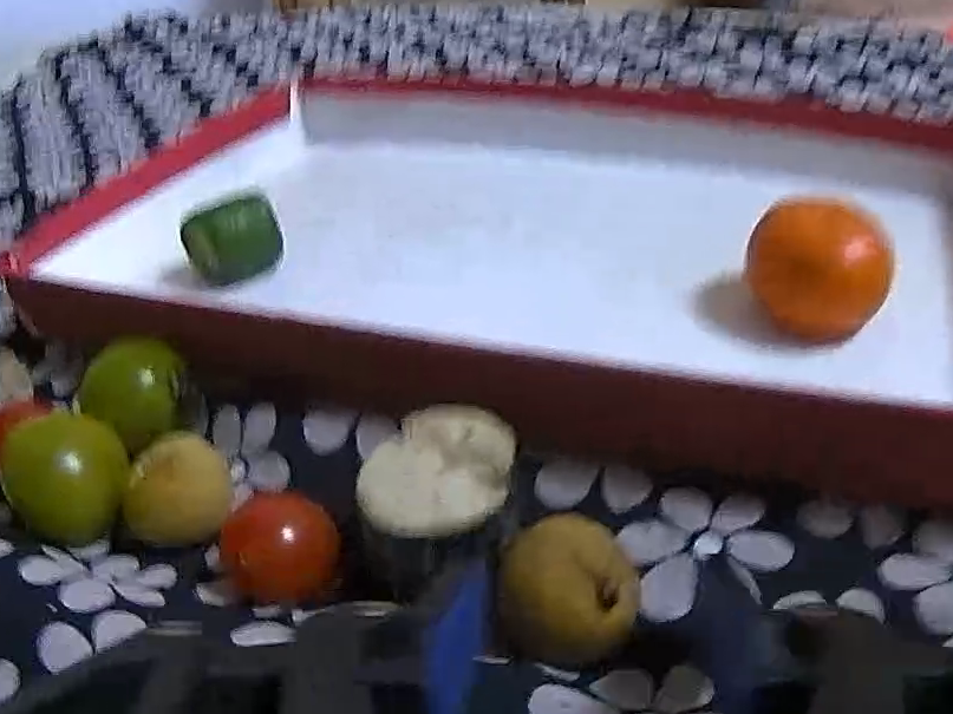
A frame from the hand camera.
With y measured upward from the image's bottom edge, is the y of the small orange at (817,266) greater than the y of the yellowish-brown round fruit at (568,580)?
yes
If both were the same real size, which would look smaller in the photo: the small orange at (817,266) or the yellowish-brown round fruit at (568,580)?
the small orange
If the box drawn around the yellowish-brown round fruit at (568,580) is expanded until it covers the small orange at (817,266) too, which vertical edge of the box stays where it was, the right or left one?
left
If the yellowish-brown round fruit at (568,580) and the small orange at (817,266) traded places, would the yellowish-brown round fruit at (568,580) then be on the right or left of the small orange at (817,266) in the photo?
right
